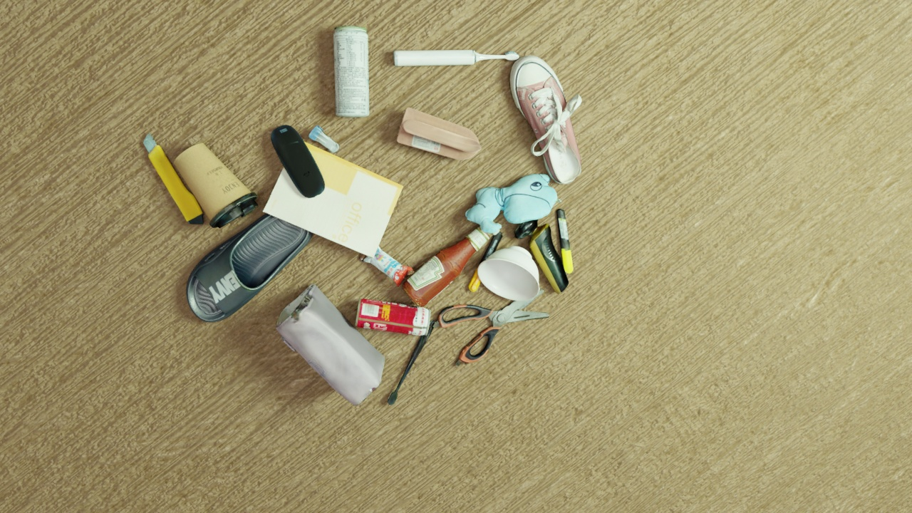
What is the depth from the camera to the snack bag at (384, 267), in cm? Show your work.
Edge pixels: (363, 257), (401, 283)
Real span parallel to the image plane ≈ 8.5 cm
Span in pixels = sqrt((401 - 363)^2 + (283 - 257)^2) = 46 px
Focal length ≈ 650 px
Distance from the camera = focal length * real span / span in pixels = 650 * 8.5 / 46 = 120.1 cm
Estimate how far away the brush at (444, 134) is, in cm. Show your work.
Edge pixels: (400, 124), (480, 149)
Real span parallel to the image plane ≈ 14.8 cm
Span in pixels = sqrt((480 - 400)^2 + (149 - 124)^2) = 84 px
Distance from the camera = focal length * real span / span in pixels = 650 * 14.8 / 84 = 114.5 cm
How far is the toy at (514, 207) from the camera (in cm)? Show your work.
Edge pixels: (466, 218), (554, 189)
Real span parallel to the image plane ≈ 16.7 cm
Span in pixels = sqrt((554 - 466)^2 + (218 - 189)^2) = 93 px
Distance from the camera = focal length * real span / span in pixels = 650 * 16.7 / 93 = 116.7 cm
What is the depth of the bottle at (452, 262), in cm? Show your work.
Edge pixels: (409, 298), (482, 231)
Real span parallel to the image plane ≈ 18.0 cm
Span in pixels = sqrt((482 - 409)^2 + (298 - 231)^2) = 99 px
Distance from the camera = focal length * real span / span in pixels = 650 * 18.0 / 99 = 118.2 cm
